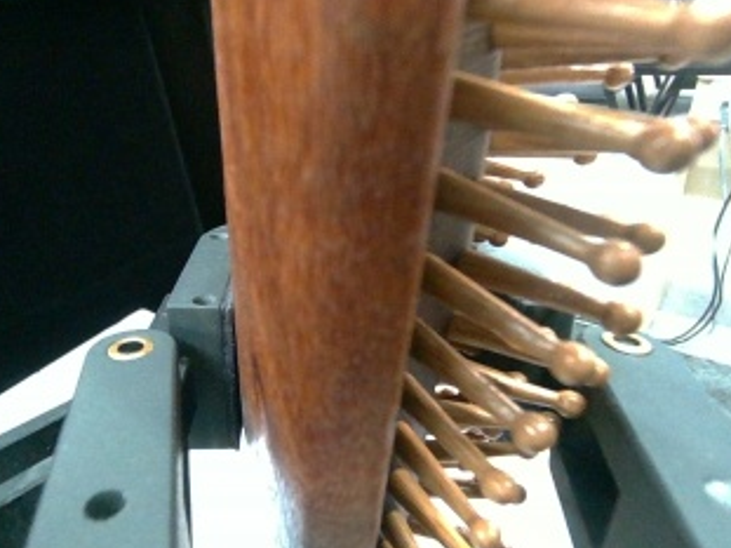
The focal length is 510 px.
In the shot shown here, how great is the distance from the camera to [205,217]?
1.378 m

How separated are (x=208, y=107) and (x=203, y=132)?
0.217 feet

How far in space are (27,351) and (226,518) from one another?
1030mm

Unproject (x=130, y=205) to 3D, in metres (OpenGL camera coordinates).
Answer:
(-0.577, 0.168, -1.201)

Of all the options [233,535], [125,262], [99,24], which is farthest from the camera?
[125,262]

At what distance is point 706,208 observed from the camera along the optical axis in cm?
128.5

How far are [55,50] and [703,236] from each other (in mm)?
1529

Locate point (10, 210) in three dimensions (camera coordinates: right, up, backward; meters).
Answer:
(-0.741, 0.133, -0.992)

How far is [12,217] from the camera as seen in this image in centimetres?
99.8

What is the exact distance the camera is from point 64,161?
1052 millimetres

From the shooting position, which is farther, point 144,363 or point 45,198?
point 45,198

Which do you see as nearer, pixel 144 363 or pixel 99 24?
pixel 144 363

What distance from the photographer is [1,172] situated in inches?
37.76

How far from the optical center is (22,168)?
0.988 m

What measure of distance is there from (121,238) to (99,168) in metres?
0.180

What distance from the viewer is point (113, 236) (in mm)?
1188

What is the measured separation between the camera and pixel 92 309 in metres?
1.193

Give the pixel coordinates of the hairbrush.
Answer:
[332, 229]
